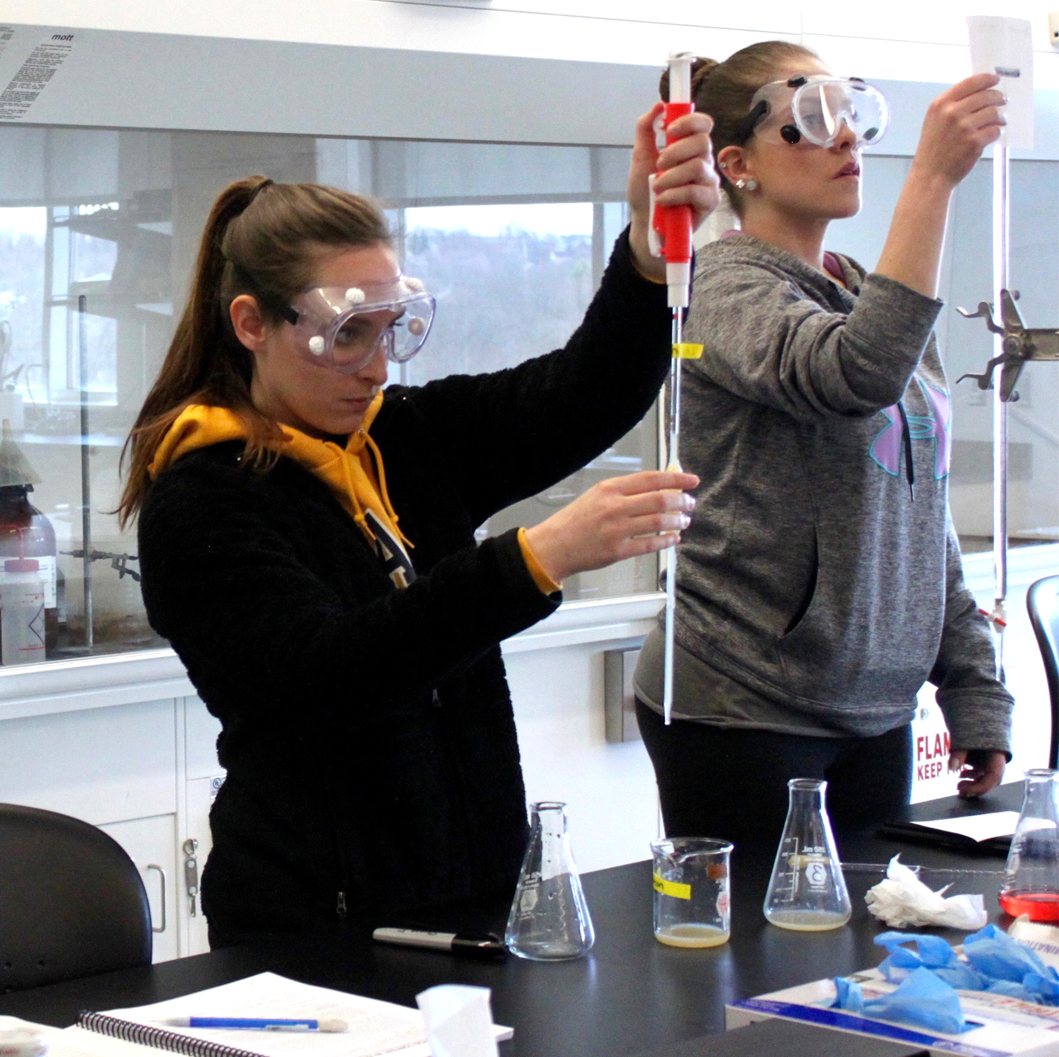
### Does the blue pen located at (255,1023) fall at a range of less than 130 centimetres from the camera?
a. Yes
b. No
b.

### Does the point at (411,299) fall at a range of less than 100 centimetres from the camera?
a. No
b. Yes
a.

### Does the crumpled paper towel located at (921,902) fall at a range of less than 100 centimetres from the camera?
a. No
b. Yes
a.

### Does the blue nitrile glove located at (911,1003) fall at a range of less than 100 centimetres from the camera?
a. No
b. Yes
a.

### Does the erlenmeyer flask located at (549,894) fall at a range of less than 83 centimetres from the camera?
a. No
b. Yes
a.

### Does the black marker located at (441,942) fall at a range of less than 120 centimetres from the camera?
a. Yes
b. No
b.

